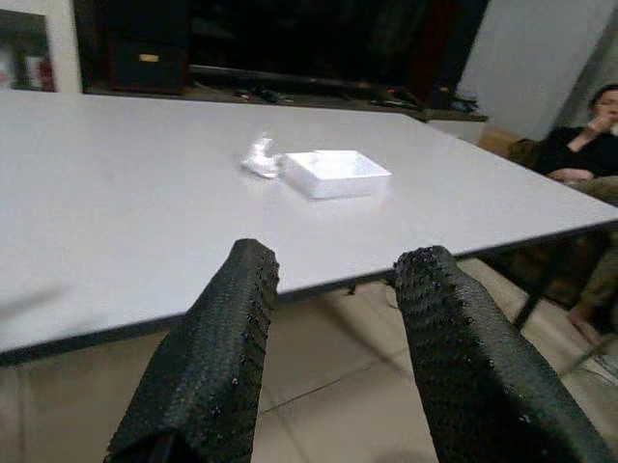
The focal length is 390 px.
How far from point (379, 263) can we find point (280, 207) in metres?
0.15

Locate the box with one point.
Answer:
[336,172]

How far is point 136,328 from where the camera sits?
0.29 meters

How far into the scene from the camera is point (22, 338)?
0.26 meters

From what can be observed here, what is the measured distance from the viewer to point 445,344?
71mm

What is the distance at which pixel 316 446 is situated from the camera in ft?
3.04

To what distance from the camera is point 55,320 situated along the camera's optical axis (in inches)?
10.94

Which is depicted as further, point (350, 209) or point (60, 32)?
point (60, 32)

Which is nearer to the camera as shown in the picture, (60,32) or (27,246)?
(27,246)

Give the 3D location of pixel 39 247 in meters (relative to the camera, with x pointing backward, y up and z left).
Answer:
(-0.343, -0.019, 0.236)

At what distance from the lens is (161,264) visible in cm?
35.5

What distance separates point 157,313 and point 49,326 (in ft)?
0.23

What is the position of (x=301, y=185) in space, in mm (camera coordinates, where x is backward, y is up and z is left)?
(-576, 59, 10)

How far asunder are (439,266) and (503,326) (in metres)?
0.02

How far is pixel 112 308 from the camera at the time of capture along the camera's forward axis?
0.973 feet

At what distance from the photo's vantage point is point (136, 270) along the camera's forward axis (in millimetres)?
342

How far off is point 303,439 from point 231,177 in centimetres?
70.0

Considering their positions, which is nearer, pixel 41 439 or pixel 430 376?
pixel 430 376
